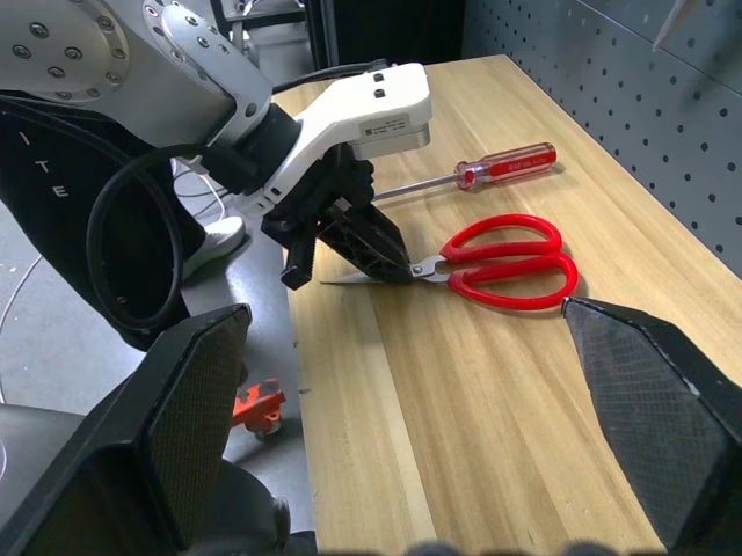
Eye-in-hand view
farther item, the screwdriver vs the scissors: screwdriver
the scissors est. width (mm): 95
the scissors seen at (550, 257) / the screwdriver seen at (524, 161) distance (mm): 105
